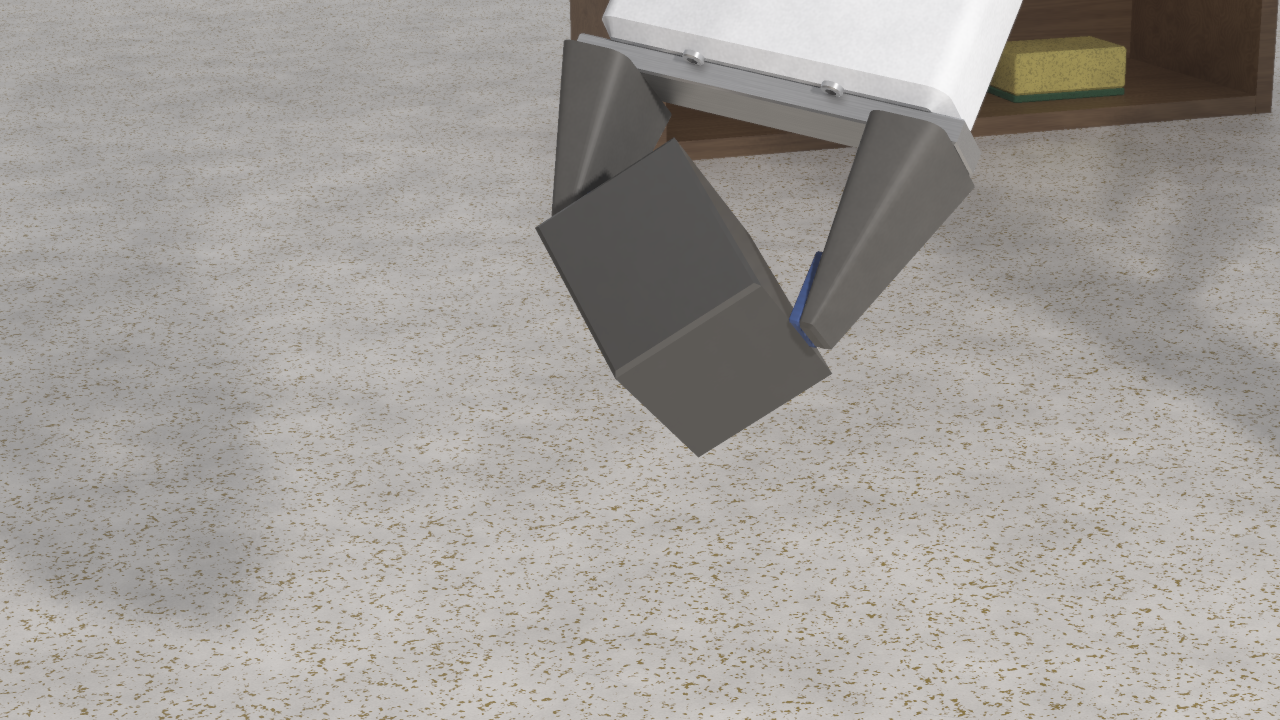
**Question:** Give the depth of the block located at x=681, y=300 relative to the camera.
**Answer:** About 450mm

**Question:** How far does the camera sit from the surface at x=0, y=291?
**Answer:** About 1348mm

**Question:** depth check: the surface at x=769, y=377 beyond the surface at x=923, y=602? Reply YES or NO.
**Answer:** NO

**Question:** How far off is the surface at x=738, y=246 from whoever took this picture?
**Answer:** About 451mm

**Question:** Say the depth of the surface at x=622, y=131.
**Answer:** About 497mm

**Question:** Say which is more distant from the camera: the surface at x=103, y=442 or the surface at x=356, y=10.
**Answer:** The surface at x=356, y=10

**Question:** Measure how far the block located at x=681, y=300 and the surface at x=738, y=246 are from each other.
**Answer:** About 16mm

